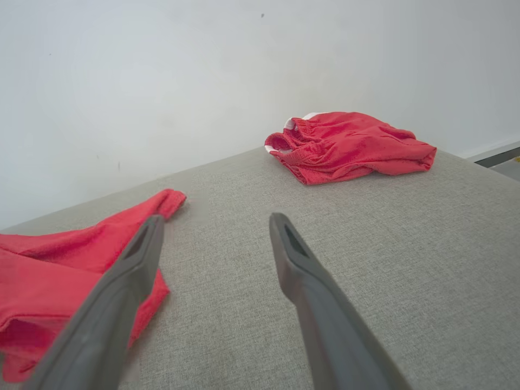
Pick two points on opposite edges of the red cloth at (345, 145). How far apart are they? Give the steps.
Physical size ≈ 17.3 cm
Edges: (272, 154), (415, 137)
Size in pixels = sqrt((415 - 272)^2 + (154 - 137)^2) = 144 px
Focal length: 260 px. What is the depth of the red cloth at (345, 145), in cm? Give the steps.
Distance = focal length * physical size / size in pixels = 260 * 17.3 / 144 = 31.2 cm
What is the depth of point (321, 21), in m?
0.53
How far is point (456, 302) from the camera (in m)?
0.17
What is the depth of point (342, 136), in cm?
31.7
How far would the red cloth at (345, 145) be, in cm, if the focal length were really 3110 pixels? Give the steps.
Distance = focal length * physical size / size in pixels = 3110 * 17.3 / 144 = 373.6 cm
